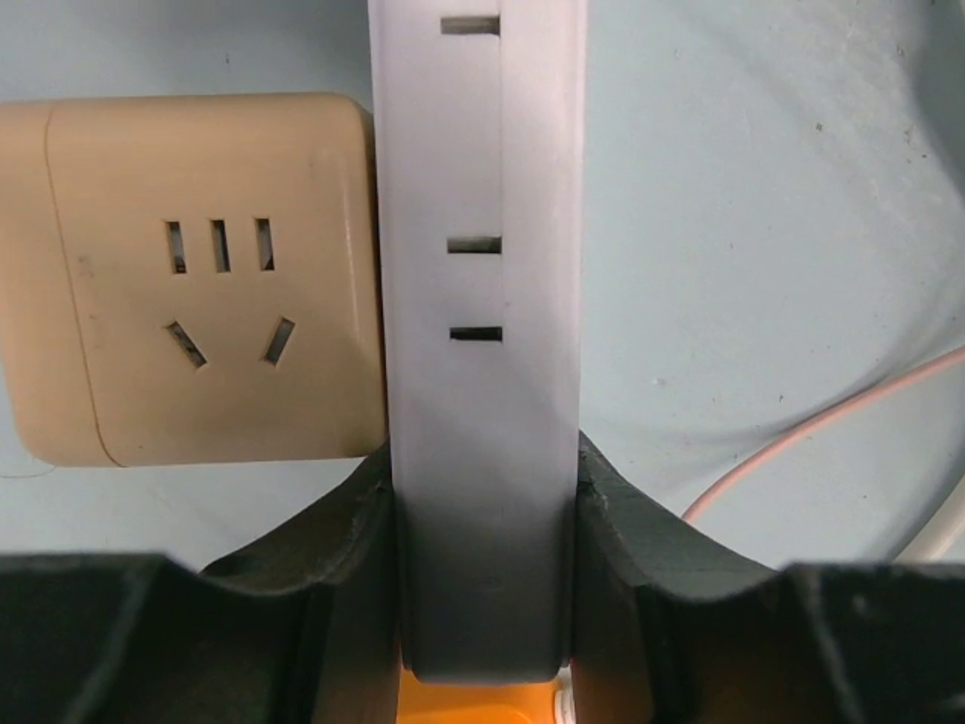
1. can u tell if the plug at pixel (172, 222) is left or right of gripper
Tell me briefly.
Left for the plug.
